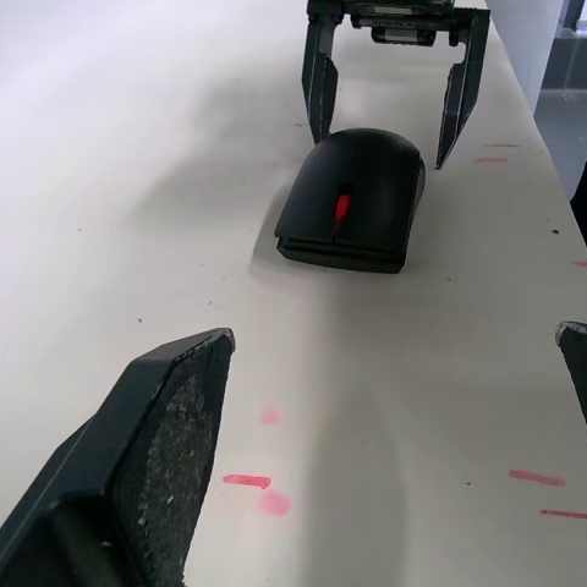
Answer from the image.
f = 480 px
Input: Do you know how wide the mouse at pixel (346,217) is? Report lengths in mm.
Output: About 57 mm.
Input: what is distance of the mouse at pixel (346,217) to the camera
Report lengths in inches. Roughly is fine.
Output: 8 in from the camera.
